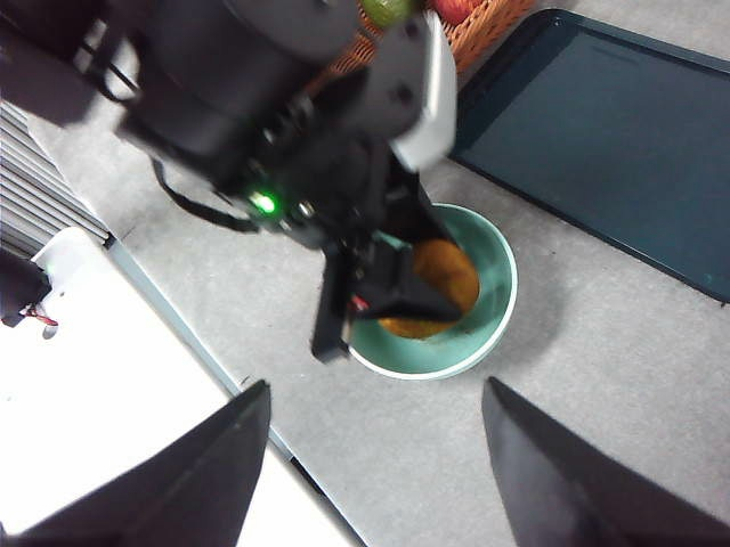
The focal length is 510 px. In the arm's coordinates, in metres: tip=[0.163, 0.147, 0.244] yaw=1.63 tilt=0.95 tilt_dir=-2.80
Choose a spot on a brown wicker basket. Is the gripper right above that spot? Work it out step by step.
Brown wicker basket: pixel (486, 30)
Where the gripper would land: (508, 500)
Error right in the picture ≈ 0.031 m, after correcting for the viewing angle (in raw pixels, the point is left of the landing spot)
Error up in the picture ≈ 0.346 m
Picture right, in the arm's axes = (cos(yaw), sin(yaw)) = (cos(1.63), sin(1.63)) = (-0.059, 0.998)
Picture up, in the arm's axes = (-sin(yaw), cos(yaw)) = (-0.998, -0.059)
Move = error right · picture right + error up · picture up = 0.031 · (-0.059, 0.998) + 0.346 · (-0.998, -0.059) = (-0.347, 0.011) m
New position = tip + move = (0.163, 0.147) + (-0.347, 0.011) = (-0.184, 0.158) m
Length of the move = √((-0.347)² + 0.011²) = 0.347 m
Lined up (within 0.02 m)? 0.347 ≥ 0.02, so no
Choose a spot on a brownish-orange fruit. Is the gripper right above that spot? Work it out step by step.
Brownish-orange fruit: pixel (443, 277)
Where the gripper would land: (508, 500)
Error right in the picture ≈ -0.013 m
Error up in the picture ≈ 0.110 m
Picture right, in the arm's axes = (cos(yaw), sin(yaw)) = (cos(1.63), sin(1.63)) = (-0.059, 0.998)
Picture up, in the arm's axes = (-sin(yaw), cos(yaw)) = (-0.998, -0.059)
Move = error right · picture right + error up · picture up = -0.013 · (-0.059, 0.998) + 0.110 · (-0.998, -0.059) = (-0.109, -0.019) m
New position = tip + move = (0.163, 0.147) + (-0.109, -0.019) = (0.054, 0.128) m
Length of the move = √((-0.109)² + (-0.019)²) = 0.111 m
Lined up (within 0.02 m)? 0.111 ≥ 0.02, so no
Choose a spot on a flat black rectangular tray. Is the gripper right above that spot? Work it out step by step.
Flat black rectangular tray: pixel (616, 124)
Where the gripper would land: (508, 500)
Error right in the picture ≈ 0.111 m
Error up in the picture ≈ 0.253 m
Picture right, in the arm's axes = (cos(yaw), sin(yaw)) = (cos(1.63), sin(1.63)) = (-0.059, 0.998)
Picture up, in the arm's axes = (-sin(yaw), cos(yaw)) = (-0.998, -0.059)
Move = error right · picture right + error up · picture up = 0.111 · (-0.059, 0.998) + 0.253 · (-0.998, -0.059) = (-0.259, 0.096) m
New position = tip + move = (0.163, 0.147) + (-0.259, 0.096) = (-0.096, 0.243) m
Length of the move = √((-0.259)² + 0.096²) = 0.276 m
Lined up (within 0.02 m)? 0.276 ≥ 0.02, so no
